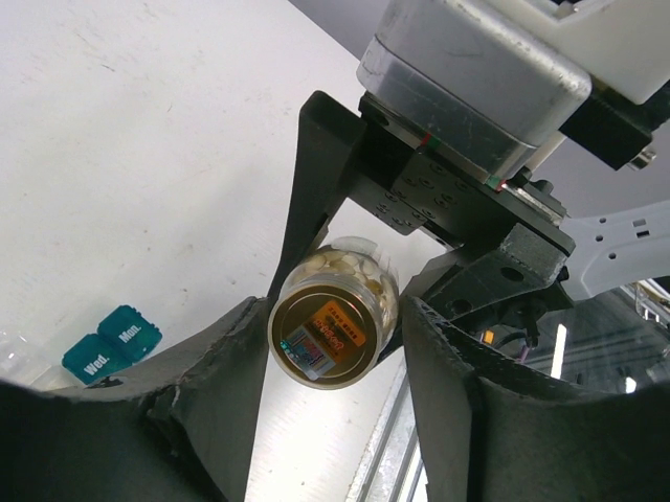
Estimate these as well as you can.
Operator: Along the viewing direction, how far away is the spot at (372,195)?
(A) 20 cm
(B) 159 cm
(C) 79 cm
(D) 40 cm
Robot: A
Operator: If I'm looking through this camera, how far away is the spot at (453,40)?
(A) 2 cm
(B) 4 cm
(C) 1 cm
(D) 7 cm
Robot: D
Operator: Next: the spot at (163,195) or the spot at (292,267), which is closer to the camera?
(A) the spot at (163,195)
(B) the spot at (292,267)
Robot: B
